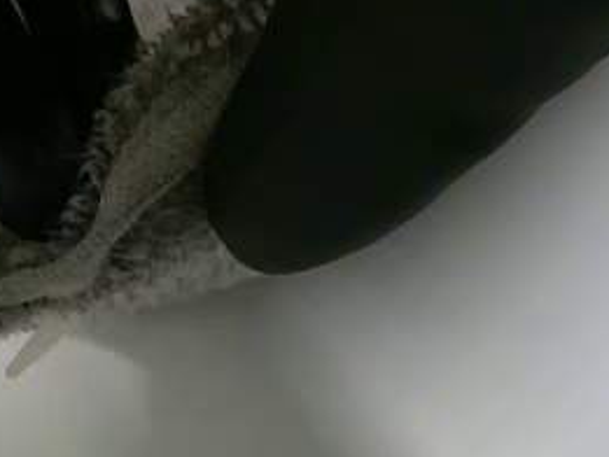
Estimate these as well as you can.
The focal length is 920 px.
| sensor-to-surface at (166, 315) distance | 275 mm |
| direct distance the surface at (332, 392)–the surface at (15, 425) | 100 mm |
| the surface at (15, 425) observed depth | 270 mm |
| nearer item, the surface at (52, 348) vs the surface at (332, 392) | The surface at (332, 392) |
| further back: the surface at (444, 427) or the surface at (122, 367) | The surface at (122, 367) |
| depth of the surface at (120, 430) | 258 mm |
